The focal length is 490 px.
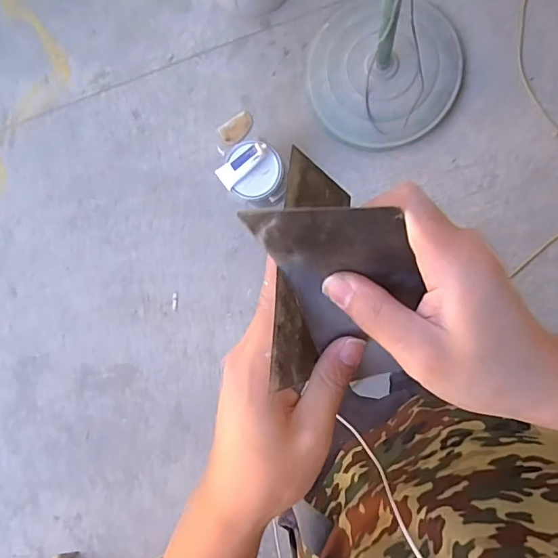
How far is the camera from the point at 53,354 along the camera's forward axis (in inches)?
56.49

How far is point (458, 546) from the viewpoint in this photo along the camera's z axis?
0.899ft

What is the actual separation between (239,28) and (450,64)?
0.58 meters

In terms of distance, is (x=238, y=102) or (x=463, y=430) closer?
(x=463, y=430)

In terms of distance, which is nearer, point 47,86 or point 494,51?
point 494,51

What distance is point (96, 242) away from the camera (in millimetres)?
1394

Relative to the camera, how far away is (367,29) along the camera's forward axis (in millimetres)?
1266

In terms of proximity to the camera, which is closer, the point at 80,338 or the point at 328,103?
the point at 328,103

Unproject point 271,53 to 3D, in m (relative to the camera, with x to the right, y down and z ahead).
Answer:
(-0.020, -0.618, 1.343)

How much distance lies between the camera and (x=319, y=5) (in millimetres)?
1342

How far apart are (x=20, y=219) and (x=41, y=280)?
0.18m

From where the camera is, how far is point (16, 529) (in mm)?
1447

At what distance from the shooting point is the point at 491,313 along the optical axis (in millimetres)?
222

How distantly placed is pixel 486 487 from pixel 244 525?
159 millimetres

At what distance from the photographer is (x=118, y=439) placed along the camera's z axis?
1401mm

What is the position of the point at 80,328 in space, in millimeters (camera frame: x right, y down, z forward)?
(-577, 145, 1422)

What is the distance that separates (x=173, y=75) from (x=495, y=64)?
86.7 cm

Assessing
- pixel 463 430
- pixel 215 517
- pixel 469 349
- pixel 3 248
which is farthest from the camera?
pixel 3 248

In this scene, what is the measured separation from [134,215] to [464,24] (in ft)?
3.37

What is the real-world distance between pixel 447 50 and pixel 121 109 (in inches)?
35.66

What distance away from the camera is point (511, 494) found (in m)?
0.30

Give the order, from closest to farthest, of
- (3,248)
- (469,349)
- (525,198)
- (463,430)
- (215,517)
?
(469,349)
(215,517)
(463,430)
(525,198)
(3,248)

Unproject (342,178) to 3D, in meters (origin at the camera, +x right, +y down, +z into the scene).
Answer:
(0.171, -0.268, 1.307)
